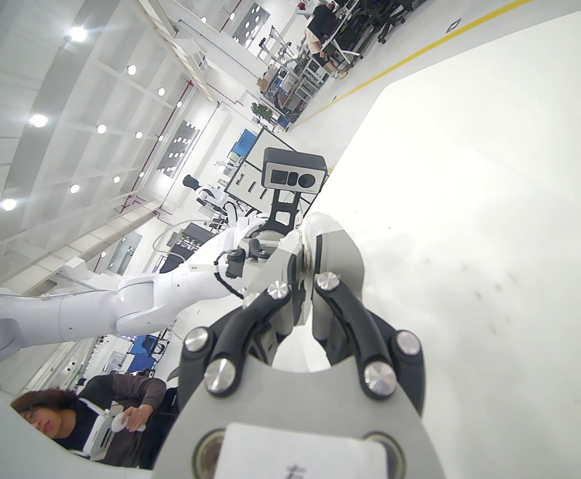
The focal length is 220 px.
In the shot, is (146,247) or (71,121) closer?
(71,121)

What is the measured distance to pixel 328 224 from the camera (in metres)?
0.104

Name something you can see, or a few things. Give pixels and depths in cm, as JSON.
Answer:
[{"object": "key", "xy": [308, 265], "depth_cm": 11.3}]

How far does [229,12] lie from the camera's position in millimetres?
4515

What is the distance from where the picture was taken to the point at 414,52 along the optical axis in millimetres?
2168

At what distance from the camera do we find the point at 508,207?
20.3 centimetres

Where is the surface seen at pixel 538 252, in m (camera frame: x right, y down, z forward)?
(0.195, 0.019, 0.168)

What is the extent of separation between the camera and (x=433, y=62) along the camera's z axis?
5.772 feet

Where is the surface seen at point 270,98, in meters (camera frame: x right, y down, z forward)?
(-0.633, -3.046, 4.969)

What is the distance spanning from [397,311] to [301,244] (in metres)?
0.201

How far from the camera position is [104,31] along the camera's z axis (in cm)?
261.3

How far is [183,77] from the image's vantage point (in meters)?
5.039

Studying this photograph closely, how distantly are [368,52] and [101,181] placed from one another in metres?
5.821

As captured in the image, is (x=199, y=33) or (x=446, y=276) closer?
(x=446, y=276)

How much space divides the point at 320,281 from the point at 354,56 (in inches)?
200.14

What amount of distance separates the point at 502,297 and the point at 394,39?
3965mm

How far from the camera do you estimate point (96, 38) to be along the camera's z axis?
2.557 metres

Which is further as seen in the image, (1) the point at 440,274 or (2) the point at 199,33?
(2) the point at 199,33
